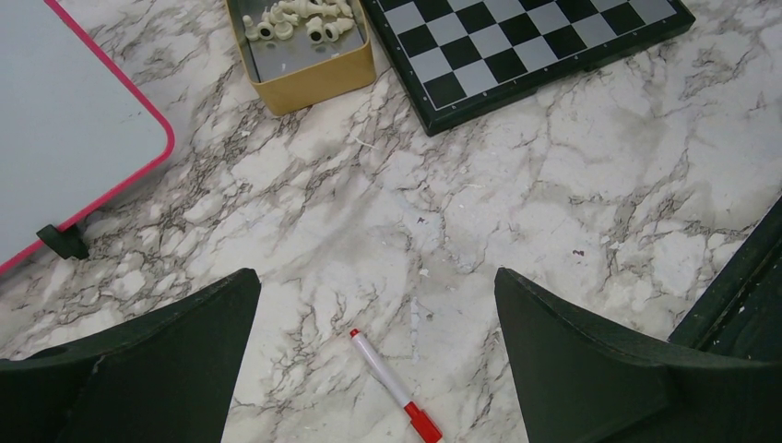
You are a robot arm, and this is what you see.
(1) is the board at pixel <476, 51> more right than the gripper fingers
Solution: yes
(2) What lateral offset do the fingertips have to make up to be aligned with the red cap at pixel <416, 415>?
Solution: 24 mm to the right
(3) Figure out the distance from the fingertips to the red-capped marker.
Solution: approximately 193 mm
